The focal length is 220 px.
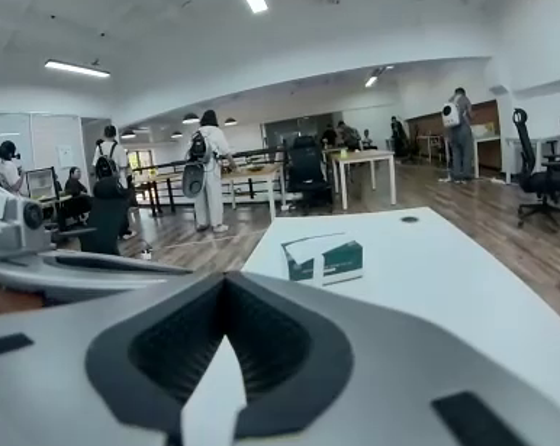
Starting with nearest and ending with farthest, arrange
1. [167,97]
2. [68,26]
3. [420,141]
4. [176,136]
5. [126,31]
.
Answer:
1. [68,26]
2. [126,31]
3. [167,97]
4. [176,136]
5. [420,141]

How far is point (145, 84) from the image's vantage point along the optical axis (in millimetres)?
3438

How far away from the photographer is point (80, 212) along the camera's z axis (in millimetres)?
2936

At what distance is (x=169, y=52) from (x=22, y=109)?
10.290 ft

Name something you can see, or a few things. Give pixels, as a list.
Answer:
- box [322, 259]

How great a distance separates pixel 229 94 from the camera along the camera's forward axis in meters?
3.471

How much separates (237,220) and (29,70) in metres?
4.850

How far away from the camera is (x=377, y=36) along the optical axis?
2.817 m

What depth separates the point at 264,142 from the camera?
4979 millimetres

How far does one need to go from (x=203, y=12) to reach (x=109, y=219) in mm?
3763

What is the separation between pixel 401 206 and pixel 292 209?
1582 mm

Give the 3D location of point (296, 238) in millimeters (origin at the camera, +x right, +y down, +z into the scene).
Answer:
(53, 48, 721)

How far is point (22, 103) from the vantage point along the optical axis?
1.728 m

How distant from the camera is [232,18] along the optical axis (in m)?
2.804

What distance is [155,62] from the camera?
3219mm

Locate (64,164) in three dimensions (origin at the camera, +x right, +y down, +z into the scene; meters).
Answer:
(-4.050, -0.892, 2.794)

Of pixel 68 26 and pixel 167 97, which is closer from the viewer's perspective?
pixel 68 26

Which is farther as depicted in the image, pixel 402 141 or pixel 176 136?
pixel 402 141
